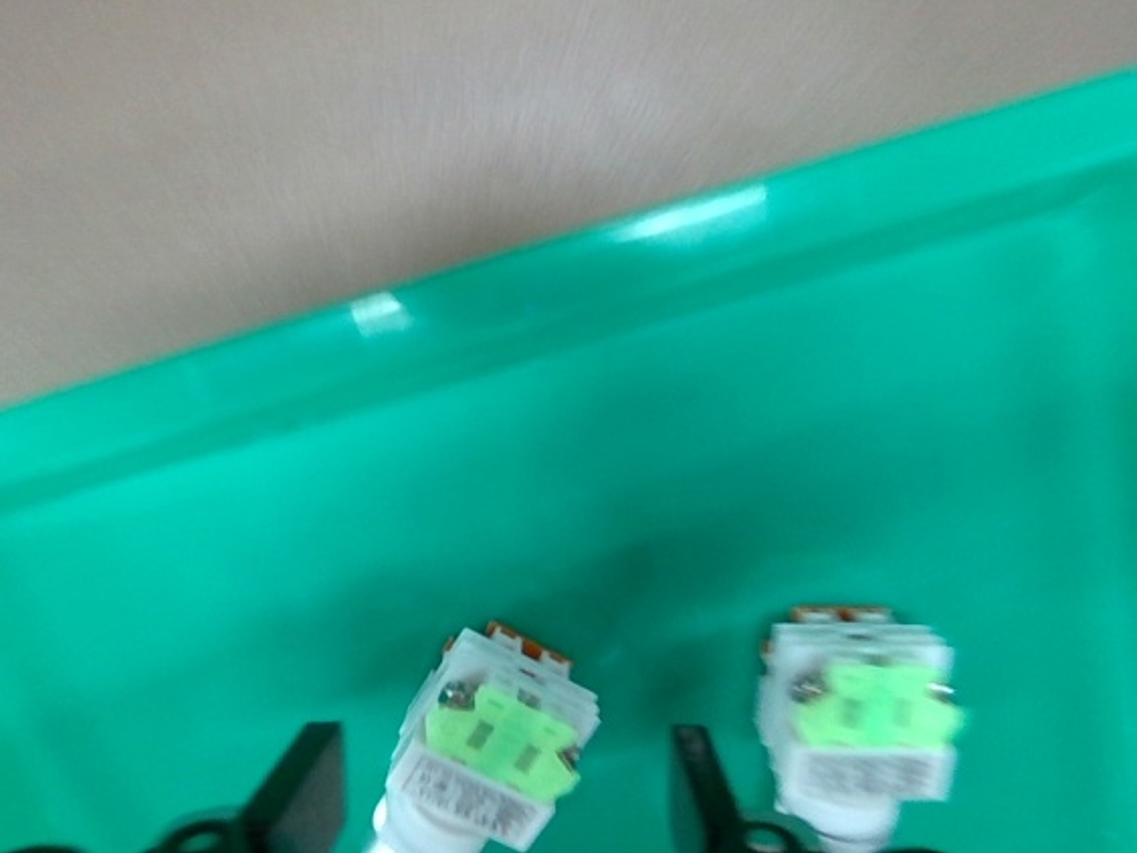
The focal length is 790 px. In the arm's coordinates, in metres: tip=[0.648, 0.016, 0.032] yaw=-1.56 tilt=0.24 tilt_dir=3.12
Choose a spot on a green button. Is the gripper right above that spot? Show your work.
Green button: pixel (487, 750)
Going straight down, the gripper lands at: (506, 759)
Error right in the picture ~ -0.004 m
Error up in the picture ~ 0.003 m
Picture right, in the arm's axes = (cos(yaw), sin(yaw)) = (cos(-1.56), sin(-1.56)) = (0.011, -1.000)
Picture up, in the arm's axes = (-sin(yaw), cos(yaw)) = (1.000, 0.011)
Move = error right * picture right + error up * picture up = -0.004 * (0.011, -1.000) + 0.003 * (1.000, 0.011) = (0.003, 0.004) m
New position = tip + move = (0.648, 0.016) + (0.003, 0.004) = (0.651, 0.020) m
Distance to move = sqrt(0.003**2 + 0.004**2) = 0.005 m
Lined up (within 0.02 m)? 0.005 < 0.02, so yes
